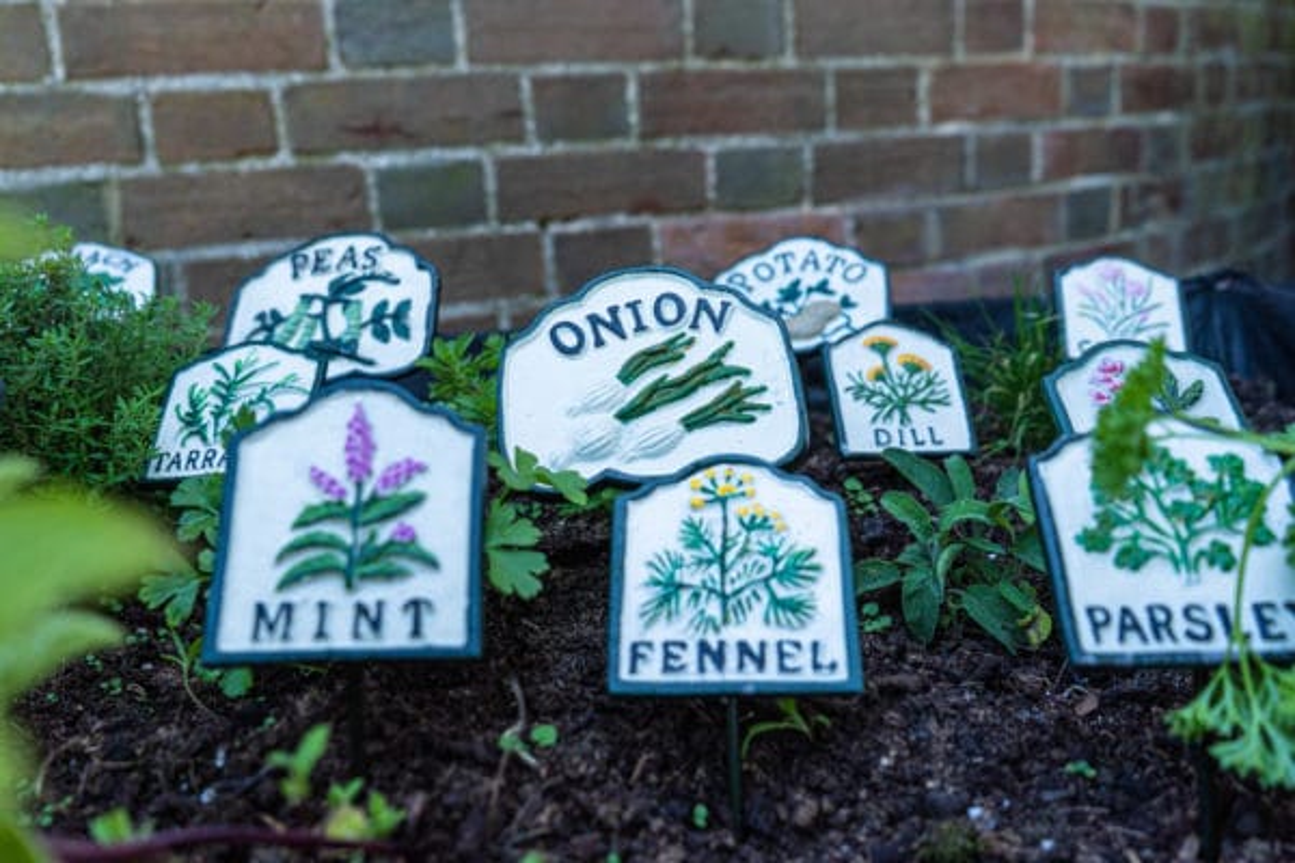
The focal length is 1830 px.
<question>Tell me how long the red brick at (240, 206) is, end to end. Report lengths in mm.</question>
<answer>183 mm</answer>
